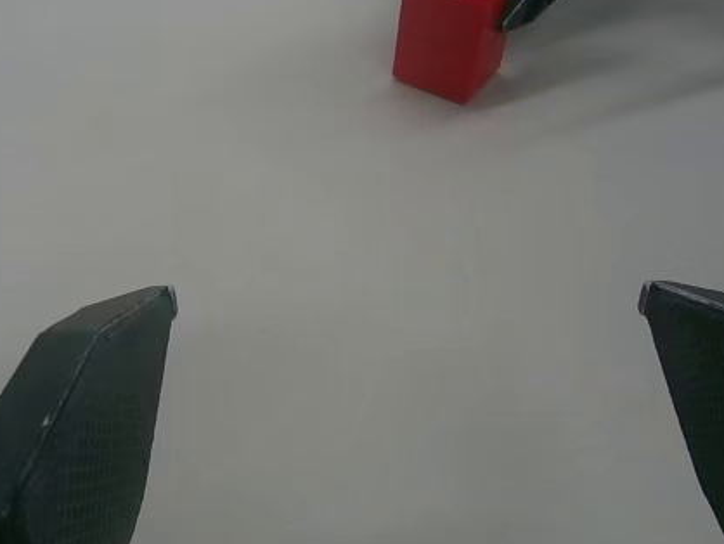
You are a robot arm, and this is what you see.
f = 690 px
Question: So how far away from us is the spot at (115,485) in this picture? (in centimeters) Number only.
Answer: 7.4

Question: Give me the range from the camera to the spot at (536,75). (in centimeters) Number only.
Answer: 24.8

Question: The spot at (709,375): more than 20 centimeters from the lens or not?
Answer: no

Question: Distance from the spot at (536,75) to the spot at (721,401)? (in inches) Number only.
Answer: 7.3

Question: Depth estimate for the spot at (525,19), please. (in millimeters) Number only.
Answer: 239

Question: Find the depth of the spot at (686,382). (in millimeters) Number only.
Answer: 92

